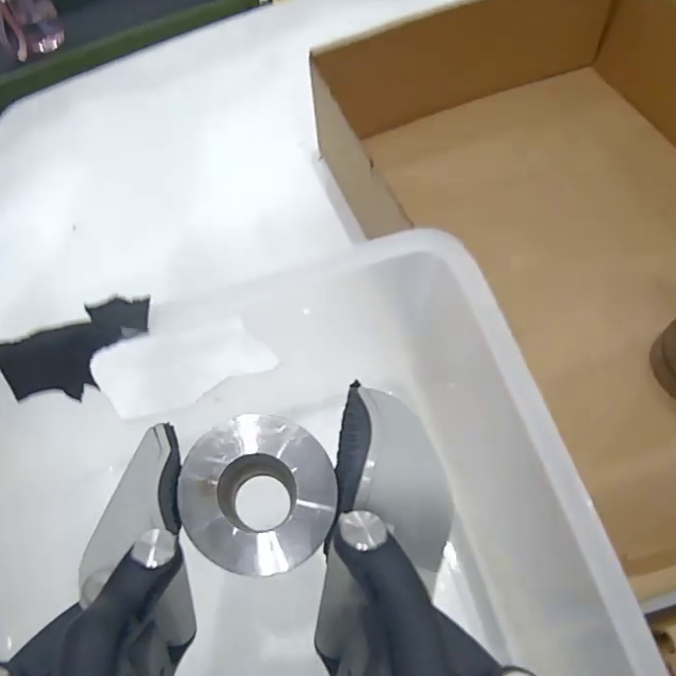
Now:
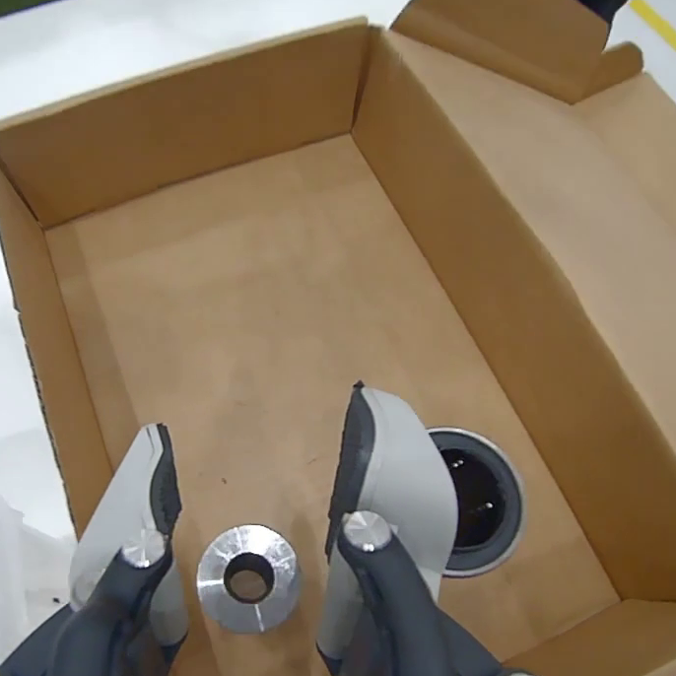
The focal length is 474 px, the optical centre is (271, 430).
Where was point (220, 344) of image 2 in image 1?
[502, 230]
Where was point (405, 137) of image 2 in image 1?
[663, 52]
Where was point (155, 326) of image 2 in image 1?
[439, 219]
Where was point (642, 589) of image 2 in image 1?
out of view
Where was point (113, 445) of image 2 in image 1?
hidden
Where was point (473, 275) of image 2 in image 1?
out of view
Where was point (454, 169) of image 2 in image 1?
out of view
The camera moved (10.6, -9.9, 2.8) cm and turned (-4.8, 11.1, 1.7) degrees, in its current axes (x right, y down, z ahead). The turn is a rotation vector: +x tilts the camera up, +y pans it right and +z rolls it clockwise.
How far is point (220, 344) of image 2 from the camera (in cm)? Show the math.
In image 1: (502, 230)
Lens distortion: too large to triangulate
Depth ≈ 25.2 cm
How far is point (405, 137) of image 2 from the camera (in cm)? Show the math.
In image 1: (663, 52)
Lens distortion: too large to triangulate
Depth ≈ 24.4 cm
